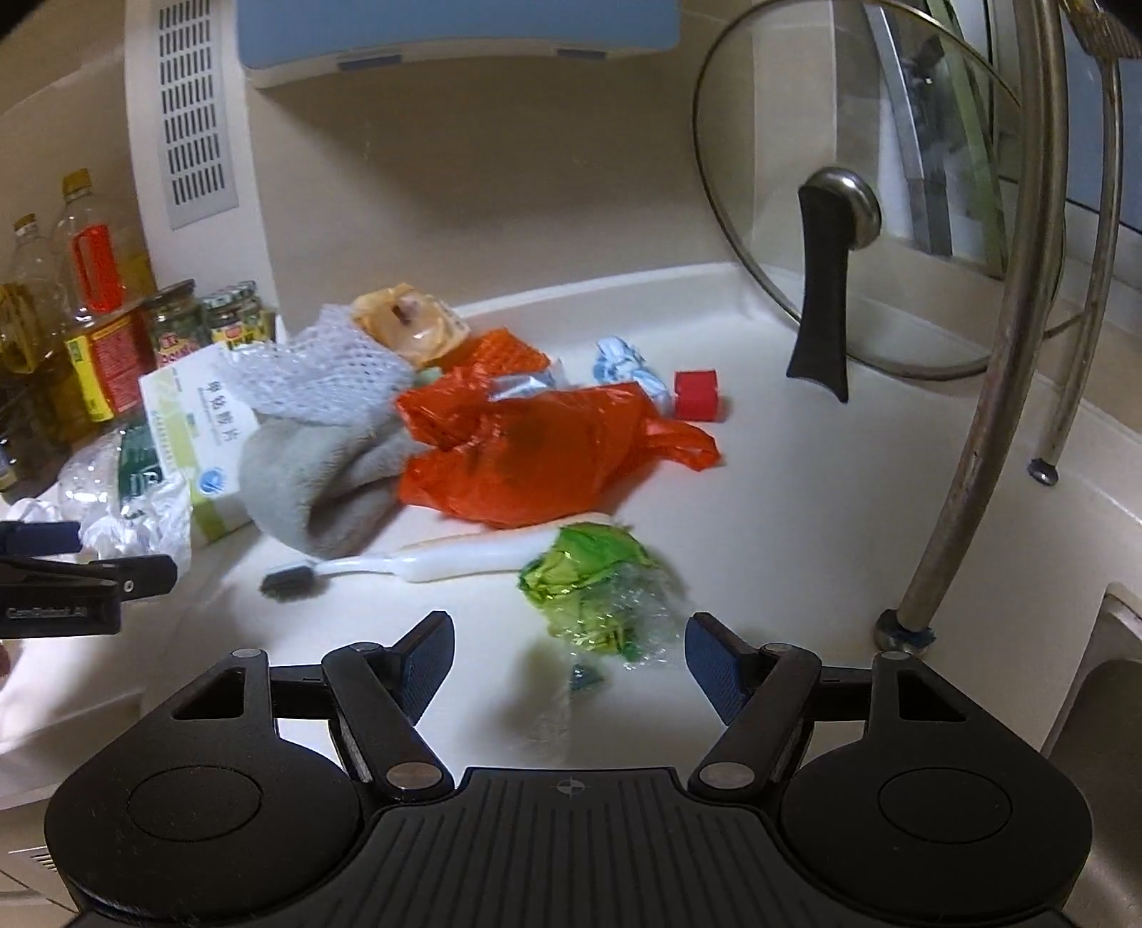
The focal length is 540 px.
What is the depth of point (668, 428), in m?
0.297
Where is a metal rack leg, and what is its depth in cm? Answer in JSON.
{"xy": [978, 443], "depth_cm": 13.8}
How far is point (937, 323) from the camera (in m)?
0.360
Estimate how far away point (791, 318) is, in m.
0.472
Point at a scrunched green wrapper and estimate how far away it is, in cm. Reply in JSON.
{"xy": [600, 586], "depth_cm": 20.5}
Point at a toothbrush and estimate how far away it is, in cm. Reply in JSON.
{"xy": [429, 561], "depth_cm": 24.6}
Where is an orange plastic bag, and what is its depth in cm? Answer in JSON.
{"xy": [543, 450], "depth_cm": 24.3}
